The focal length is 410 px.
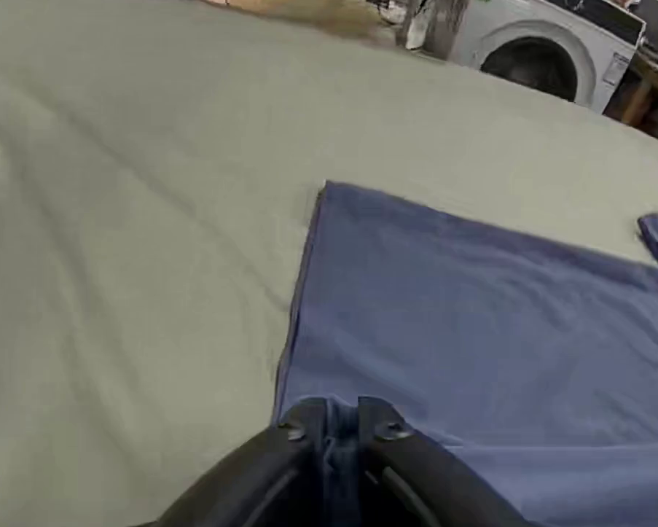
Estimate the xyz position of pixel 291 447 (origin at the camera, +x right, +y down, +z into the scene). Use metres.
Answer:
(-0.008, 0.041, 0.087)

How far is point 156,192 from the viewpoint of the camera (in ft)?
1.03

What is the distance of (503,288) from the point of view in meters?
0.33

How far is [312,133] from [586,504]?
410 mm

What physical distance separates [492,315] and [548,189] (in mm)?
265

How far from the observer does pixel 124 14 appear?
0.57 meters

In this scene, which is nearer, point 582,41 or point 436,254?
point 436,254

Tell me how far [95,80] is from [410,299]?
16.56 inches

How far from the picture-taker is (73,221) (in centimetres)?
27.1

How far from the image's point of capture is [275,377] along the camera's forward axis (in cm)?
24.2

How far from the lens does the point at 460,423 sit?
0.805 feet

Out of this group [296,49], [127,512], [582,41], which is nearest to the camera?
[127,512]

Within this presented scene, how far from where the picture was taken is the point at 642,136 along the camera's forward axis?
85.6 cm

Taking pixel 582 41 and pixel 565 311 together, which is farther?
pixel 582 41

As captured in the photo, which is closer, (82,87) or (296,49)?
(82,87)

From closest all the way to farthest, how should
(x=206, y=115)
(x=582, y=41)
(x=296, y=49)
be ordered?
(x=206, y=115) → (x=296, y=49) → (x=582, y=41)

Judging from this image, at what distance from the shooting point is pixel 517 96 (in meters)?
0.71

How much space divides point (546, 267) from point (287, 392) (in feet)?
0.89

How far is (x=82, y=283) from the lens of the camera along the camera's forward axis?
24.4cm

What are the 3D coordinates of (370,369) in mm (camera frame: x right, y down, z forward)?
(26, 68, 260)

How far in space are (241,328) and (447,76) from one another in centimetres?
62.8

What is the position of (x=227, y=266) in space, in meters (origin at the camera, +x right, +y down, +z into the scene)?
(-0.071, 0.003, 0.286)

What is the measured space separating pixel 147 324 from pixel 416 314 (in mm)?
184
